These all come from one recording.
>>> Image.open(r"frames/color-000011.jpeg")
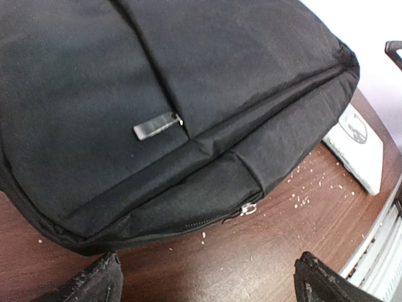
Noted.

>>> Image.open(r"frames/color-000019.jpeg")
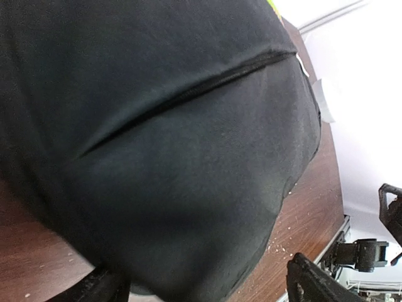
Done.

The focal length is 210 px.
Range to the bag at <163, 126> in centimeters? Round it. Close to 9 centimeters.
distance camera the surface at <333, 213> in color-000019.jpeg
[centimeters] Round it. Around 51 centimeters.
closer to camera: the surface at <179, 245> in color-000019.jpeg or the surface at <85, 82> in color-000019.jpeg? The nearer one is the surface at <85, 82> in color-000019.jpeg.
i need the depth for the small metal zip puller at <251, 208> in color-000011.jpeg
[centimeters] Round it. Somewhere near 13 centimeters.
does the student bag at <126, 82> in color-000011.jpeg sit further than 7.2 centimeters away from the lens yep
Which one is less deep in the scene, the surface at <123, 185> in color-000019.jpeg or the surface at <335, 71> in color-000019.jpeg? The surface at <123, 185> in color-000019.jpeg, it seems.
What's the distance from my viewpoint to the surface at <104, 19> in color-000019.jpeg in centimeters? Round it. Its depth is about 7 centimeters.
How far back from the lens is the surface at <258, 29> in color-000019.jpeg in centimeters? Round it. Depth: 13 centimeters.
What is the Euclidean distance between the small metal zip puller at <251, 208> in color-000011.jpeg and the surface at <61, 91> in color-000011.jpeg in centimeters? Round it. approx 13 centimeters
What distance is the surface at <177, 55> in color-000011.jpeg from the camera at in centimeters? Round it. Roughly 13 centimeters from the viewpoint.
